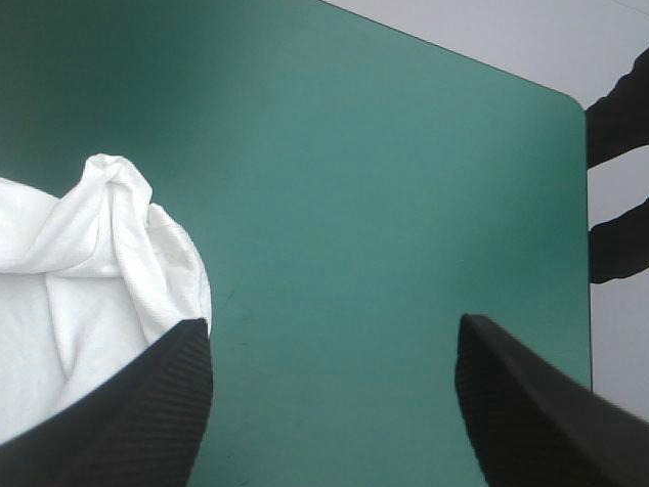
What depth does the camera see the point at (493, 424) at? Use a full sentence. -> The camera is separated from the point at (493, 424) by 10.1 cm.
What's the camera depth reading for the point at (574, 413)? Use a full sentence. -> The z-distance from the camera to the point at (574, 413) is 7.9 cm.
the depth at the point at (622, 329)? Use a full sentence. -> The point at (622, 329) appears at a camera distance of 139.6 cm.
